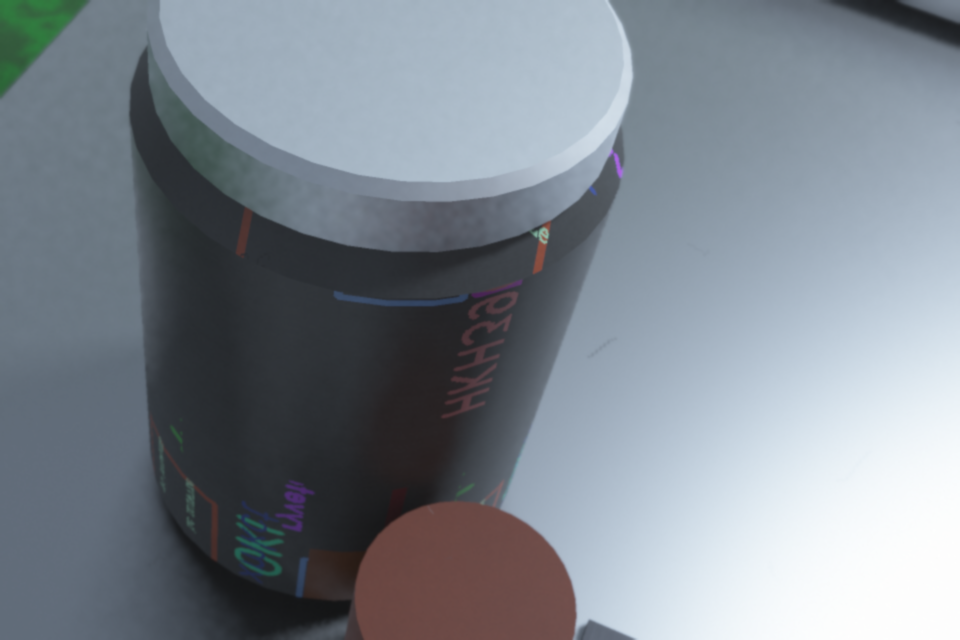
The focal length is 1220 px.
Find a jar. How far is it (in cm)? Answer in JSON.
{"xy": [360, 257], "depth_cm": 18.7}
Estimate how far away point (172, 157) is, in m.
0.194
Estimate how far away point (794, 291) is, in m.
0.360
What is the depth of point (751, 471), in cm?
31.7
